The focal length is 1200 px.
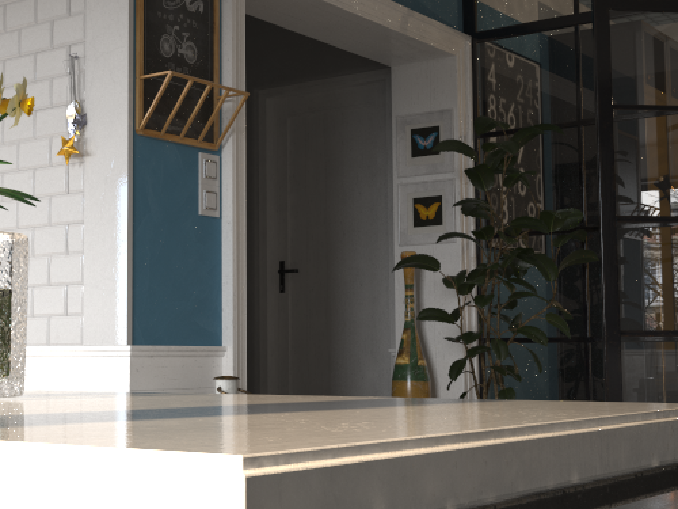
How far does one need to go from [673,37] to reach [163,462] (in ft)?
19.5

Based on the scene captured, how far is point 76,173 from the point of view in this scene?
4642mm

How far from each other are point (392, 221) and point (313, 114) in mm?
972

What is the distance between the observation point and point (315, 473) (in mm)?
571

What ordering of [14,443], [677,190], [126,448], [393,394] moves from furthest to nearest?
1. [393,394]
2. [677,190]
3. [14,443]
4. [126,448]

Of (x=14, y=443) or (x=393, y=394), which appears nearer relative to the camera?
(x=14, y=443)

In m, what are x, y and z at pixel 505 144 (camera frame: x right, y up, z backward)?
(0.81, 0.54, -5.99)

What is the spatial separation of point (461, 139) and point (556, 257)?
97 cm

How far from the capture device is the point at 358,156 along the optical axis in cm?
754

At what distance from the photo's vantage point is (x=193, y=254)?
15.8 ft

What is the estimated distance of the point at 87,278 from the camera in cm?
457

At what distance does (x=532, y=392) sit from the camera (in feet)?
21.6

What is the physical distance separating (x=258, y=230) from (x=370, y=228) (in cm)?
81

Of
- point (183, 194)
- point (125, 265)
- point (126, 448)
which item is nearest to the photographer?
point (126, 448)

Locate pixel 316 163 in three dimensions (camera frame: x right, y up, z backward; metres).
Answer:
(-0.15, 0.58, -7.71)

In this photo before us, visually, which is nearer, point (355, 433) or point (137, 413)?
point (355, 433)

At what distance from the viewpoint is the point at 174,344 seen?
15.3 feet

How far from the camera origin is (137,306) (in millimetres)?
4510

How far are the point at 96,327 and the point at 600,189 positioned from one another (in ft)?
8.79

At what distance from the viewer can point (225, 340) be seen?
4.92m

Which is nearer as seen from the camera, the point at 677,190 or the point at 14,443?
the point at 14,443

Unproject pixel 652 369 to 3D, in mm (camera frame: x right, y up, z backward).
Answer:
(1502, -554, -5948)

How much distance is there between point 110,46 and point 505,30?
2.89m
